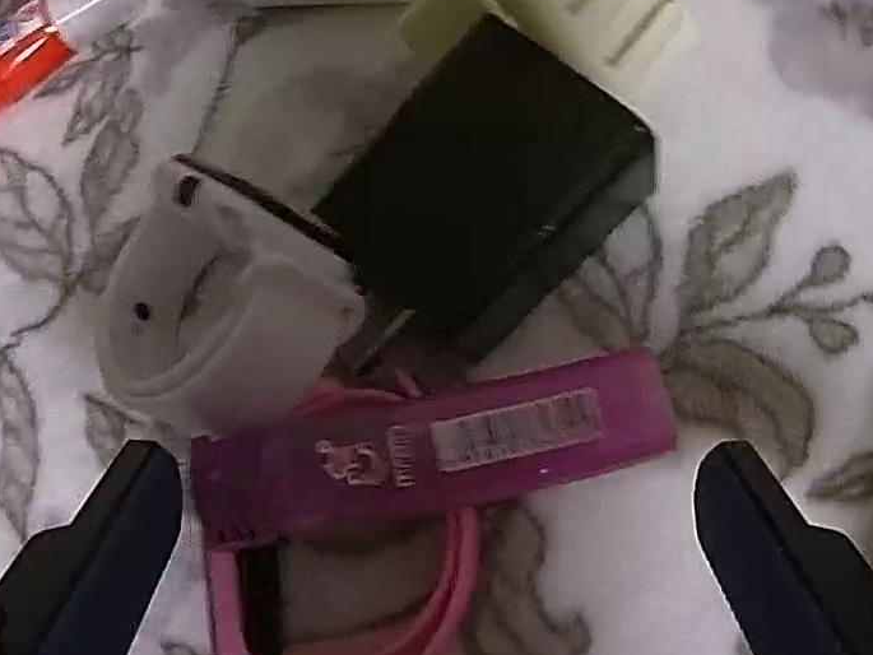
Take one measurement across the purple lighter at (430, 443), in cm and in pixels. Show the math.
True span ≈ 1.9 cm
Edges: (422, 398), (444, 512)
Span in pixels = √((444 − 422)² + (512 − 398)²) = 116 px
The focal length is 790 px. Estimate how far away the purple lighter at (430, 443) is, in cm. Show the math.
Distance from the camera = focal length × true span / span in pixels = 790 × 1.9 / 116 = 12.9 cm
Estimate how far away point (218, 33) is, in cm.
19.2
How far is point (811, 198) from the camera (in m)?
0.146
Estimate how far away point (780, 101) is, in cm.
15.4
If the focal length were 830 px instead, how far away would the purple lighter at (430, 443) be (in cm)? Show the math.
Distance from the camera = focal length × true span / span in pixels = 830 × 1.9 / 116 = 13.6 cm
